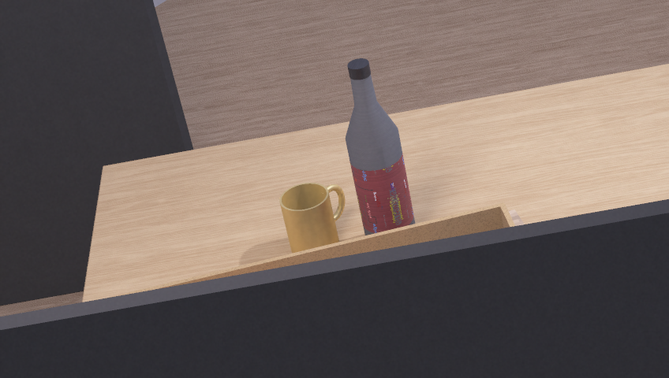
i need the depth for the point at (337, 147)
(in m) 2.42 m
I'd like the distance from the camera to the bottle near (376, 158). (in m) 2.05 m
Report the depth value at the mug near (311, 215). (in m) 2.13 m
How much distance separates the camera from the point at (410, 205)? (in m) 2.13 m
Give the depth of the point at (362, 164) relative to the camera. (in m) 2.06 m
